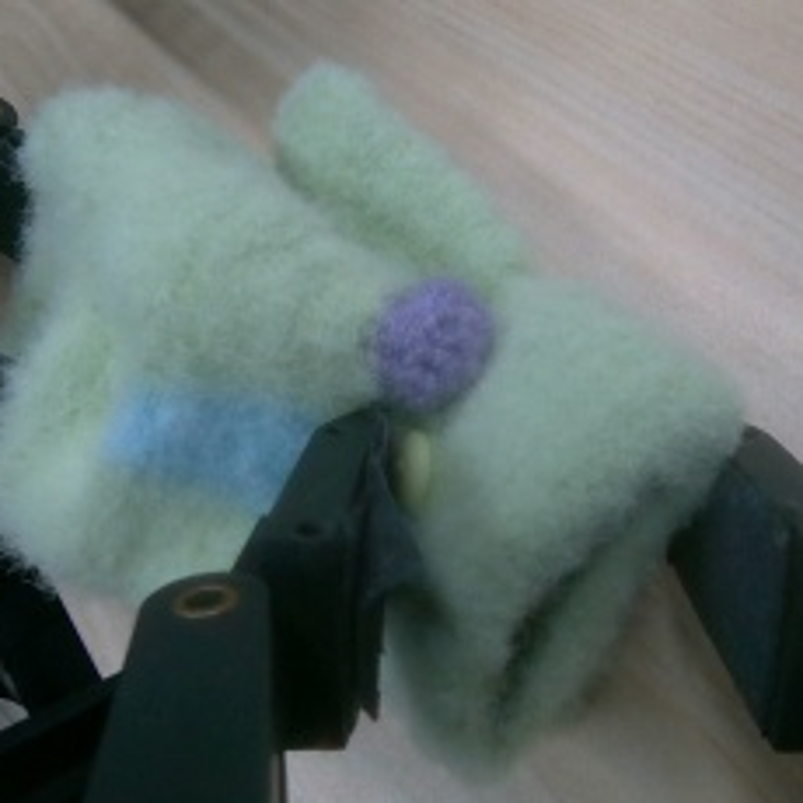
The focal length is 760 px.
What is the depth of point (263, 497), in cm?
9.8
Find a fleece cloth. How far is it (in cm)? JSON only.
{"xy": [232, 274], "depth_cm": 10.9}
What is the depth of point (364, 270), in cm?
9.7
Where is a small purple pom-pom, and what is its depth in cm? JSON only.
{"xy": [434, 326], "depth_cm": 9.2}
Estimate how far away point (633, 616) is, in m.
0.11
